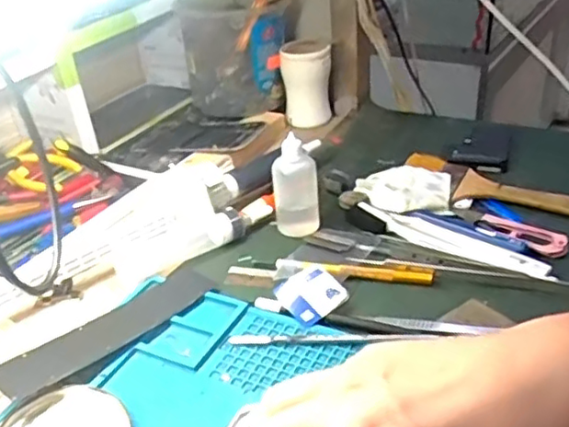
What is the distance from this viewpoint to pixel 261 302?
0.438 meters

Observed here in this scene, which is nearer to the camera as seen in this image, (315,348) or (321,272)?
(315,348)

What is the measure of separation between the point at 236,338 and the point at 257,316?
0.97 inches

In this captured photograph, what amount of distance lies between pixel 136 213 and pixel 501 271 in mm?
288

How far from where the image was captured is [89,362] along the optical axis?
391 mm

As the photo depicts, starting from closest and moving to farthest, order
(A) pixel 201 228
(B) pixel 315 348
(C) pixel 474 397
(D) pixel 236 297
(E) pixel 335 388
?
(C) pixel 474 397, (E) pixel 335 388, (B) pixel 315 348, (D) pixel 236 297, (A) pixel 201 228

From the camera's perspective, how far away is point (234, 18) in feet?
2.124

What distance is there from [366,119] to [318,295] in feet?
1.044

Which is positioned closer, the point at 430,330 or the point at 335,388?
the point at 335,388

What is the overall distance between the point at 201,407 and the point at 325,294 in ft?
0.384

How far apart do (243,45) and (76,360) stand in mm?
380

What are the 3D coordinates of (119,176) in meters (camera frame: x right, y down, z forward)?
(-0.158, -0.035, 0.606)

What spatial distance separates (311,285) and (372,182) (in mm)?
151

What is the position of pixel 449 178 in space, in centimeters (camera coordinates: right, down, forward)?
(14.1, -3.0, 54.2)

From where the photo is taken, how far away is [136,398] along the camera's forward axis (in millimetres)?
369

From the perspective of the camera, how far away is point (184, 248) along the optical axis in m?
0.500

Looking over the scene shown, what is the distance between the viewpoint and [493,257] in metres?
0.451

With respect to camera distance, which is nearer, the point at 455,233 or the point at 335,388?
the point at 335,388

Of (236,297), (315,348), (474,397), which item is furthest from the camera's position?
(236,297)

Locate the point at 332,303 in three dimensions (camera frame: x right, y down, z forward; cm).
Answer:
(3.3, 6.1, 42.6)

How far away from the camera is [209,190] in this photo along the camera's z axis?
1.701ft

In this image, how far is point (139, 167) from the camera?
0.622m

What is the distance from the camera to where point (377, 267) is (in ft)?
1.492
